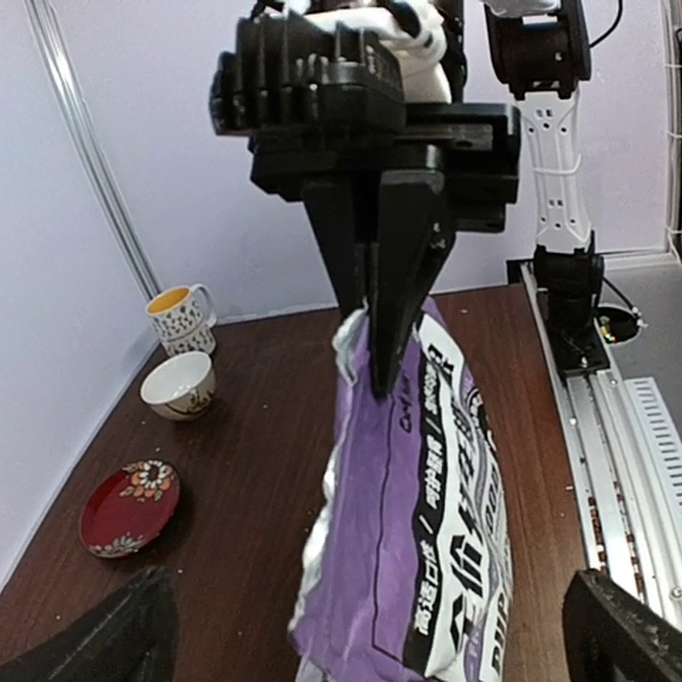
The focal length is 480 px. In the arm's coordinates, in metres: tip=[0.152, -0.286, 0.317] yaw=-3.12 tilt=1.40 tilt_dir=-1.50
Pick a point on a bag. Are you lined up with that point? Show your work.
Bag: pixel (405, 588)
Where the gripper would land if lowered straight down: (410, 664)
Gap right in the image ~ 0.000 m
Gap up in the image ~ 0.025 m
Image right, in the arm's axes = (cos(yaw), sin(yaw)) = (cos(-3.12), sin(-3.12)) = (-1.000, -0.022)
Image up, in the arm's axes = (-sin(yaw), cos(yaw)) = (0.022, -1.000)
Move = gap right * image right + gap up * image up = 0.000 * (-1.000, -0.022) + 0.025 * (0.022, -1.000) = (0.001, -0.025) m
Goal = tip + move = (0.152, -0.286) + (0.001, -0.025) = (0.153, -0.311) m
Length of the move = sqrt(0.001**2 + (-0.025)**2) = 0.025 m
Lined up (within 0.02 m)? 0.025 >= 0.02, so no
